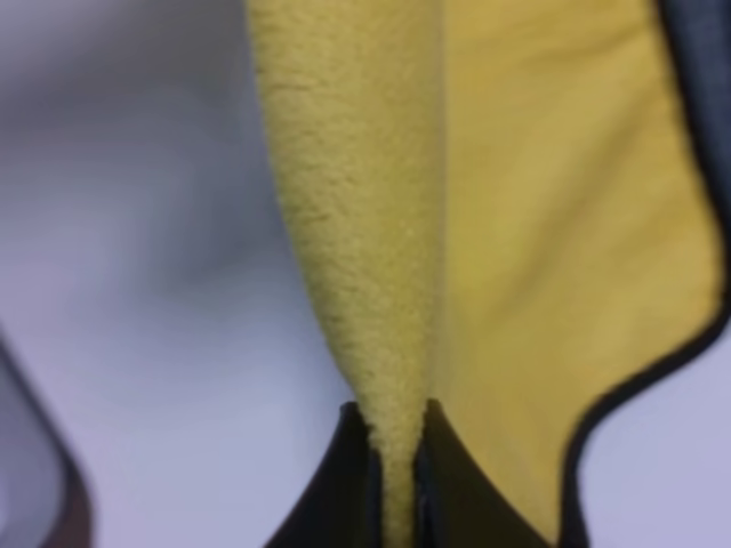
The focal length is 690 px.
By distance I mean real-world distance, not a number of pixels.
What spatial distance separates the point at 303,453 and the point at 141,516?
0.210 feet

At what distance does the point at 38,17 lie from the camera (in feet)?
0.770

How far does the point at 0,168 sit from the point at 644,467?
27.2cm

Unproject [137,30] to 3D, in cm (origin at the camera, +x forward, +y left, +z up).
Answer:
(23.9, 7.8, 8.3)

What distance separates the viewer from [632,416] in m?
0.282

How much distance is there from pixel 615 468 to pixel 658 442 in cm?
2.1

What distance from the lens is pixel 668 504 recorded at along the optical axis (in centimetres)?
29.3

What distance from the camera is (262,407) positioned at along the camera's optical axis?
0.860 feet

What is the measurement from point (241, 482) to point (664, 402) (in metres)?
0.170

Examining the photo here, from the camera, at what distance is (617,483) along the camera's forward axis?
286 mm

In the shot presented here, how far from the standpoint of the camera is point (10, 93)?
24.3cm

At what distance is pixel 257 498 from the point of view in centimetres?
26.7

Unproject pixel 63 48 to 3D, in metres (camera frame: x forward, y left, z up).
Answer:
(0.237, 0.103, 0.076)

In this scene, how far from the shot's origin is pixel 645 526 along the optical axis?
293 millimetres

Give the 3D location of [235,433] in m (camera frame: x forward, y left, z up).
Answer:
(0.263, 0.050, -0.060)

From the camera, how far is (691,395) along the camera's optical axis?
0.930 feet
